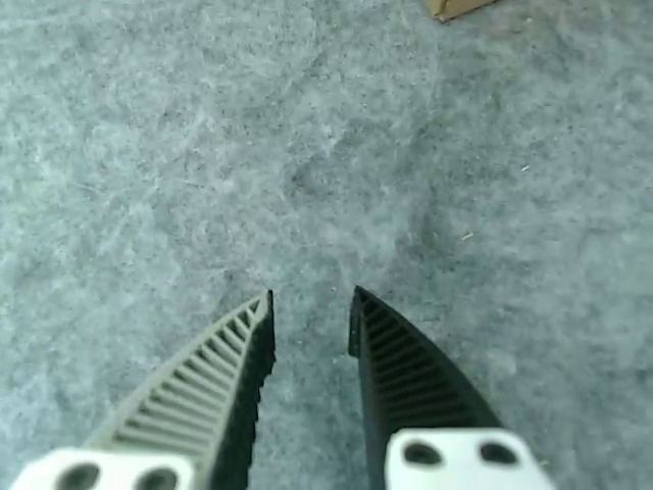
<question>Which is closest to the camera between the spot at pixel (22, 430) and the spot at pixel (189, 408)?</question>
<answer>the spot at pixel (189, 408)</answer>
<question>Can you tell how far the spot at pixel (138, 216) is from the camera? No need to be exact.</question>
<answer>approx. 18cm</answer>
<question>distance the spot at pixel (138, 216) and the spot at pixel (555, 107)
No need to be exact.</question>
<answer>approx. 17cm</answer>
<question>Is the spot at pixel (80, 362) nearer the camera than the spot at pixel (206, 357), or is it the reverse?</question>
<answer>the spot at pixel (206, 357)</answer>
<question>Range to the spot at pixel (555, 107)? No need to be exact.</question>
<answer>approx. 18cm</answer>
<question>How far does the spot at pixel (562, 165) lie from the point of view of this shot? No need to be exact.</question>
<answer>approx. 17cm</answer>
